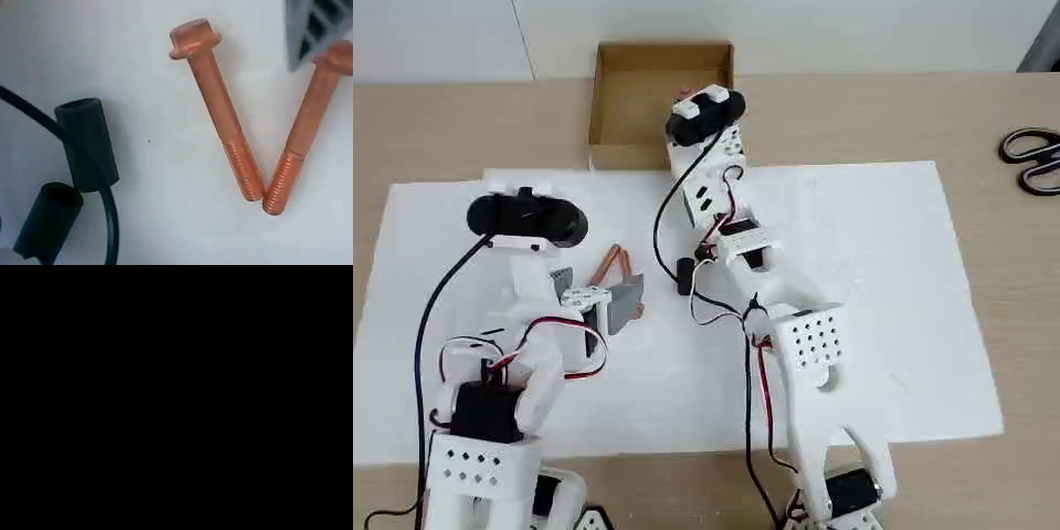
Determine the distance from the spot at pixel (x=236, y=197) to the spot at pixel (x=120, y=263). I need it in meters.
0.081
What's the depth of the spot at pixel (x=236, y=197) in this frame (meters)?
0.179
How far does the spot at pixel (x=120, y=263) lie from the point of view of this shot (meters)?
0.180
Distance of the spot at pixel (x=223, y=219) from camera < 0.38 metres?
yes
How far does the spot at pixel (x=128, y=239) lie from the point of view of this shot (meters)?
0.181
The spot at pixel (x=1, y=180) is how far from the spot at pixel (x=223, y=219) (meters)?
0.137
